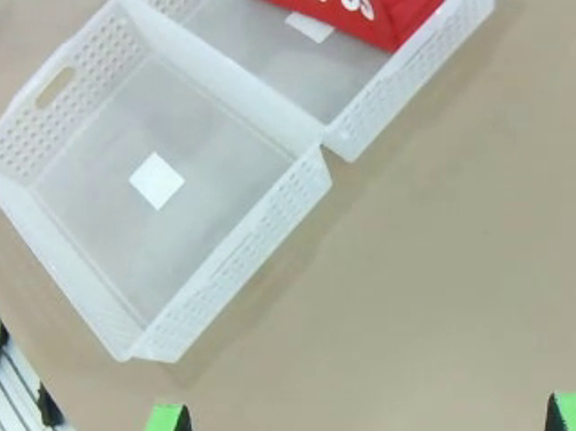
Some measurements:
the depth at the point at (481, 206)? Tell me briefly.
Close to 474 mm.
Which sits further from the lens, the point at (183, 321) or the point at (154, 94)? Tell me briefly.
It's the point at (154, 94).
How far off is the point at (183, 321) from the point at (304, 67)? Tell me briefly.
Close to 251 mm.
